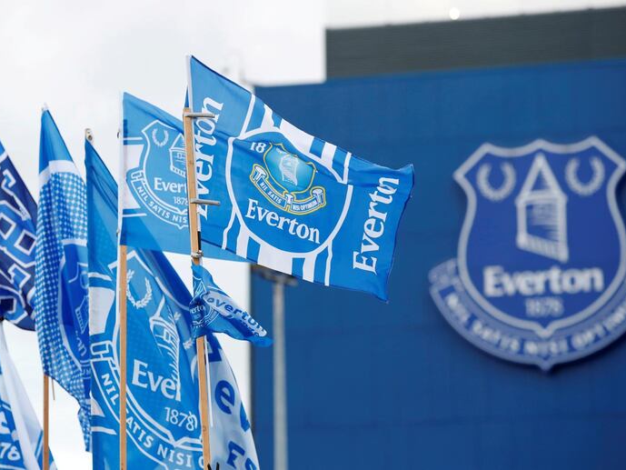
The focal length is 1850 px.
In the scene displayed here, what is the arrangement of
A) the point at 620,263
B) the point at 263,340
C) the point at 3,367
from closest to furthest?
1. the point at 263,340
2. the point at 3,367
3. the point at 620,263

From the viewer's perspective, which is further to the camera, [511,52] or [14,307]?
[511,52]

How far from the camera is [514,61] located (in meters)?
39.5

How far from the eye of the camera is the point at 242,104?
1608 centimetres

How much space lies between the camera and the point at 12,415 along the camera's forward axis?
19.8 metres

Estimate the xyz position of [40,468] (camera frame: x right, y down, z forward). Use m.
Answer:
(-2.89, 2.48, 19.60)

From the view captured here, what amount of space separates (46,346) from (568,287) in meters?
18.8

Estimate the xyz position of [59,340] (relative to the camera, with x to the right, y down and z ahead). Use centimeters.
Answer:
(-261, 108, 1902)

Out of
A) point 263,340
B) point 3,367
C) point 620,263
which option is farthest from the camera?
point 620,263

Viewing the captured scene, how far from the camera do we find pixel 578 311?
36.0 metres

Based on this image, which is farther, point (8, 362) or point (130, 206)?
point (8, 362)

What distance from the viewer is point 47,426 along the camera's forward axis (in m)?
18.6

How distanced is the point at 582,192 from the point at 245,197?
21.5 meters

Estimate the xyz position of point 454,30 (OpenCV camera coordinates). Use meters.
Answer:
(3.03, -4.37, 39.51)

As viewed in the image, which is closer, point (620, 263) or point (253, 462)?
point (253, 462)

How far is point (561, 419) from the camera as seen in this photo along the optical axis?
36.3m

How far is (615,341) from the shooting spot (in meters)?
36.2

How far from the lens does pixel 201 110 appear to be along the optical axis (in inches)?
621

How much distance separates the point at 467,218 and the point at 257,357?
17.6 feet

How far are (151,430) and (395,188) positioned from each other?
10.4 ft

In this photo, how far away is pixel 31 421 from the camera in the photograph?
19816 mm

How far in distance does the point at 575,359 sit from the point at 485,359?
1.83m

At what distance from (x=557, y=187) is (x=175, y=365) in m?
20.4
